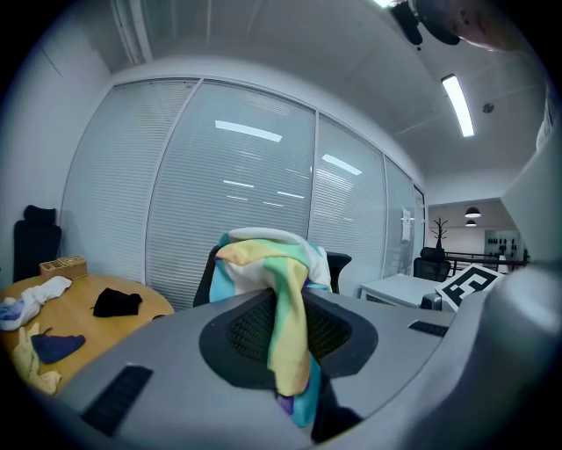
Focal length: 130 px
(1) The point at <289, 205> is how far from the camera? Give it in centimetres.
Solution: 92.5 cm.
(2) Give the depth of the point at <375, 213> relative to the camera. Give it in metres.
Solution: 1.273 m.
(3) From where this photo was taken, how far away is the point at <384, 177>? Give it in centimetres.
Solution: 138.7 cm.
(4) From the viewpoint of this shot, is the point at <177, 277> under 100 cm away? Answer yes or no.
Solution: Yes.
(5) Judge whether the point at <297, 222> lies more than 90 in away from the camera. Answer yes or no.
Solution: No.
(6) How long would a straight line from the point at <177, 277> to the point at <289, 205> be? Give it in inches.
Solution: 34.1 in.
